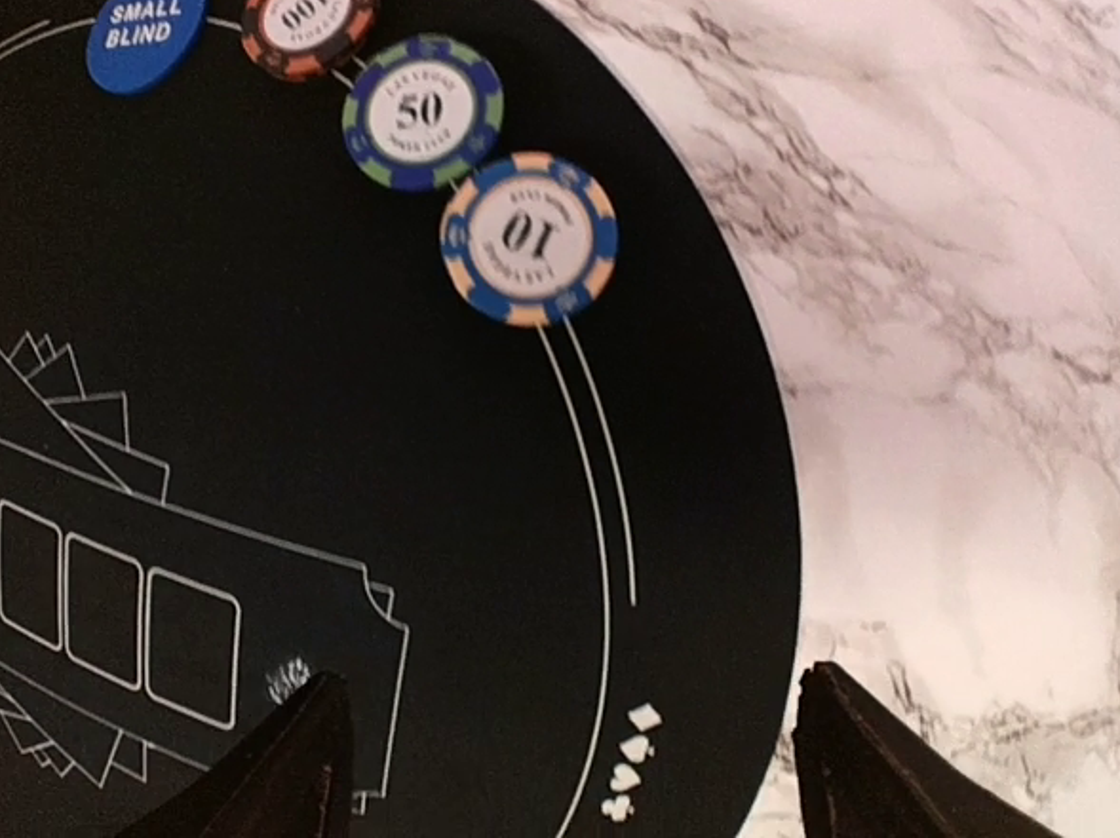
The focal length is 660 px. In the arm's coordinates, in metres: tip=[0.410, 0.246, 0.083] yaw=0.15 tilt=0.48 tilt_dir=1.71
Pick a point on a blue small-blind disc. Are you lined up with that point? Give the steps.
Blue small-blind disc: pixel (149, 25)
Spot straight below the gripper: (572, 586)
Gap right in the image ~ -0.134 m
Gap up in the image ~ 0.168 m
Image right, in the arm's axes = (cos(yaw), sin(yaw)) = (cos(0.15), sin(0.15)) = (0.989, 0.149)
Image up, in the arm's axes = (-sin(yaw), cos(yaw)) = (-0.149, 0.989)
Move = gap right * image right + gap up * image up = -0.134 * (0.989, 0.149) + 0.168 * (-0.149, 0.989) = (-0.158, 0.146) m
New position = tip + move = (0.410, 0.246) + (-0.158, 0.146) = (0.252, 0.392) m
Length of the move = sqrt((-0.158)**2 + 0.146**2) = 0.215 m
Lined up (within 0.02 m)? 0.215 >= 0.02, so no
